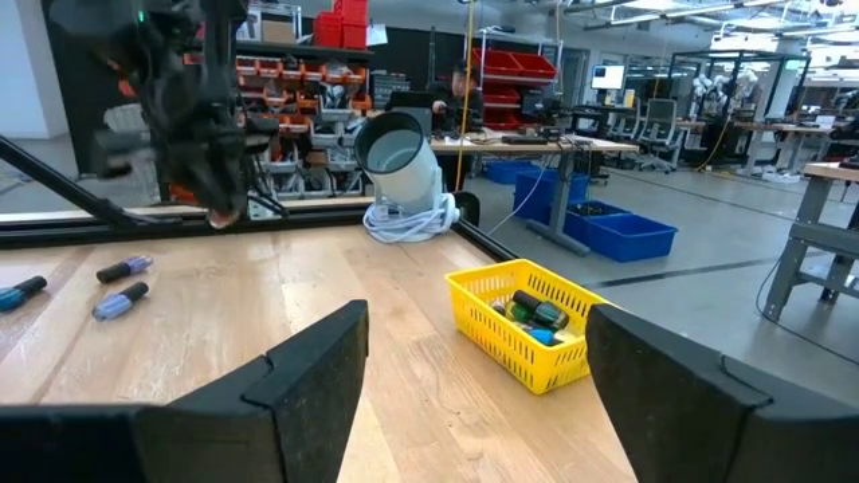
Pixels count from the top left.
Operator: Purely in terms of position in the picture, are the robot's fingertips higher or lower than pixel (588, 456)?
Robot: higher
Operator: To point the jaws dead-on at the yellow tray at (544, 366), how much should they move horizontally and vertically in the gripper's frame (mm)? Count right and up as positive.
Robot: [78, -156]
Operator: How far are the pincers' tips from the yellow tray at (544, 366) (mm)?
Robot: 259
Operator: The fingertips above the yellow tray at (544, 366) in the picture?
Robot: yes
